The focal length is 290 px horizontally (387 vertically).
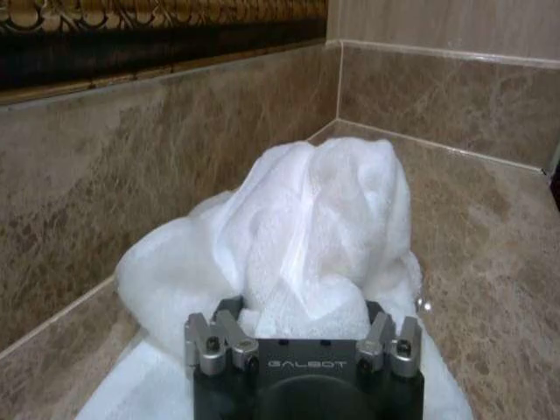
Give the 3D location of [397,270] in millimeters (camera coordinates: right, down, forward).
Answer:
(88, 34, 218)

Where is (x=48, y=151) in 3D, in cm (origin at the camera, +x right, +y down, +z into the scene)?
(-16.2, -3.1, 19.4)

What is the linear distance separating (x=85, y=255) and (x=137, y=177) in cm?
6.3

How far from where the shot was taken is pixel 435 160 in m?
0.47

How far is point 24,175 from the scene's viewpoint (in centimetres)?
18.5

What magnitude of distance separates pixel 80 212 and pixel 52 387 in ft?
0.30

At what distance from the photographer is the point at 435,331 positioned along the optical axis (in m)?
0.23

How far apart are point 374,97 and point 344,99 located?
62 millimetres

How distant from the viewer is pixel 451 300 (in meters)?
0.25

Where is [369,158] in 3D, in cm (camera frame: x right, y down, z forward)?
(6.1, -2.8, 20.1)

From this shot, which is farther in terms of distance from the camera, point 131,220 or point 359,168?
point 131,220

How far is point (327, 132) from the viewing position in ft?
1.82

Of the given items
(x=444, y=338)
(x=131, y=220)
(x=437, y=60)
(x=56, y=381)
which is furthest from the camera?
(x=437, y=60)

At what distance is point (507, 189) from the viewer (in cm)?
40.7

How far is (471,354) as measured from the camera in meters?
0.21

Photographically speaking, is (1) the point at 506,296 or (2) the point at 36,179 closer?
(2) the point at 36,179

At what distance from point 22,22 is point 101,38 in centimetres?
4.4

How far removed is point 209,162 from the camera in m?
0.32

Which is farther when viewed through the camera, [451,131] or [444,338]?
[451,131]

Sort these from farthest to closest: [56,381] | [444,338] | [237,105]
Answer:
[237,105], [444,338], [56,381]

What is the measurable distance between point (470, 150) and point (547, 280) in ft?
0.86

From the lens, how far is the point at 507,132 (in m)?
0.46

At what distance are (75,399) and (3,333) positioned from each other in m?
0.07
